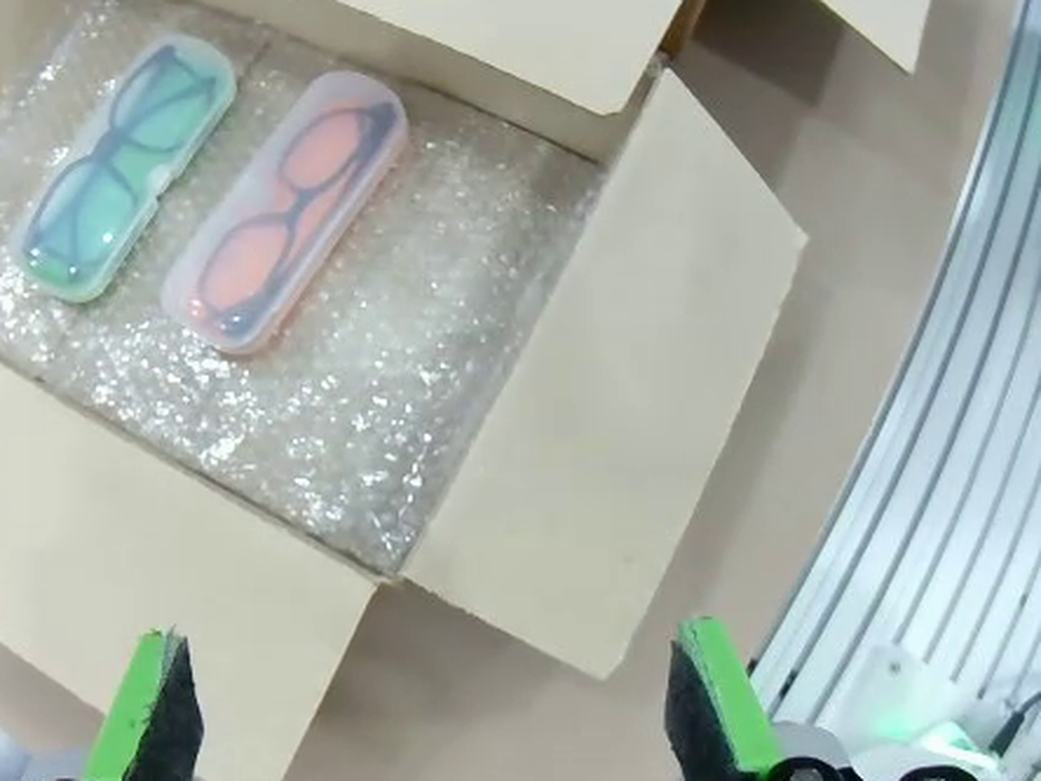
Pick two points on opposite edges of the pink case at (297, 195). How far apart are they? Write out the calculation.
Physical span ≈ 16.4 cm
Edges: (199, 333), (381, 80)
Span in the image = √((381 − 199)² + (333 − 80)²) = 312 px
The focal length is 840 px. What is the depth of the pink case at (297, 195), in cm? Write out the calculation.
Depth = focal length × physical span / span in the image = 840 × 16.4 / 312 = 44.2 cm
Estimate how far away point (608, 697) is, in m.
0.392
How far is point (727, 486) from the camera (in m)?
0.413
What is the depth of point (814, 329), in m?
0.428
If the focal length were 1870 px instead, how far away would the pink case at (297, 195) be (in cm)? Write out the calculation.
Depth = focal length × physical span / span in the image = 1870 × 16.4 / 312 = 98.3 cm
